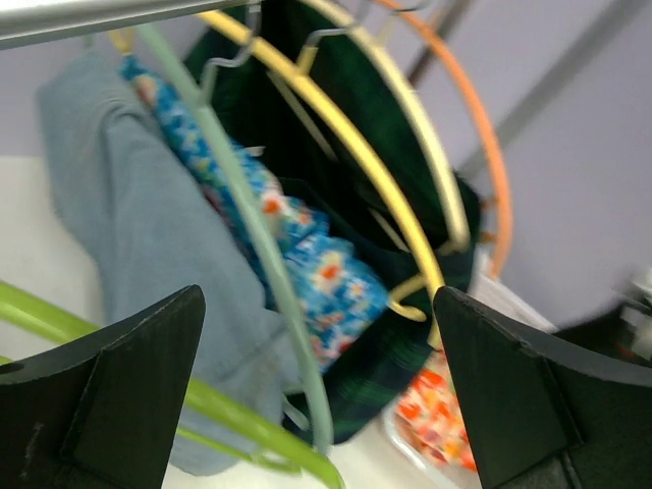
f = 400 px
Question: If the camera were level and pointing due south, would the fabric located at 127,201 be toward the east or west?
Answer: East

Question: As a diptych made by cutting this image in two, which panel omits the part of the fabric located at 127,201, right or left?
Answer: Right

